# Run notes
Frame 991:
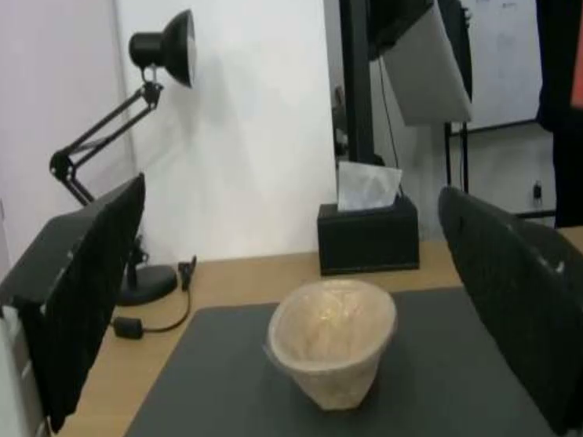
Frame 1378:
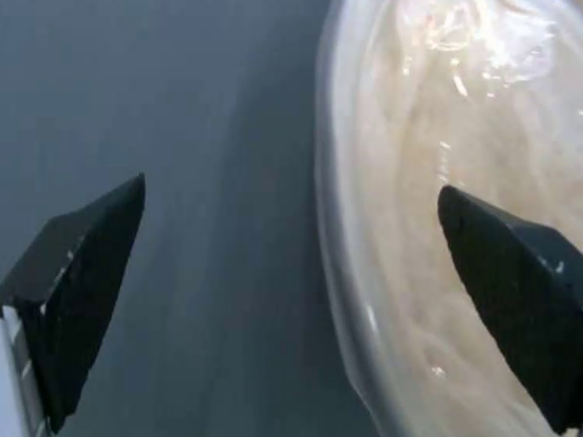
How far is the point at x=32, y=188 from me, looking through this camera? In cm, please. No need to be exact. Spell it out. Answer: fifteen centimetres
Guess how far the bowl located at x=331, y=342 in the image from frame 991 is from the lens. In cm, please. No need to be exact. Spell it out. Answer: fifty-four centimetres
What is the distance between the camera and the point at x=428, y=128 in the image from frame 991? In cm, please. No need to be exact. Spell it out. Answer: three hundred six centimetres
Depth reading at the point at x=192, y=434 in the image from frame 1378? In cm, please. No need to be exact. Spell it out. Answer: fourteen centimetres
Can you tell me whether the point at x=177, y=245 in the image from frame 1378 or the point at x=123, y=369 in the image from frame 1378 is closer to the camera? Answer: the point at x=123, y=369 in the image from frame 1378
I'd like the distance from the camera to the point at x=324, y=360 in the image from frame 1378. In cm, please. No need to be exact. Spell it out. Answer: seventeen centimetres
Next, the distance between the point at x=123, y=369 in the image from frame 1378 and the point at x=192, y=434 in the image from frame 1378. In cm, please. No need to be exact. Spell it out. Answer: three centimetres
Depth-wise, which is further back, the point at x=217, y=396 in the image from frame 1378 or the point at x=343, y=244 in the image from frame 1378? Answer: the point at x=217, y=396 in the image from frame 1378
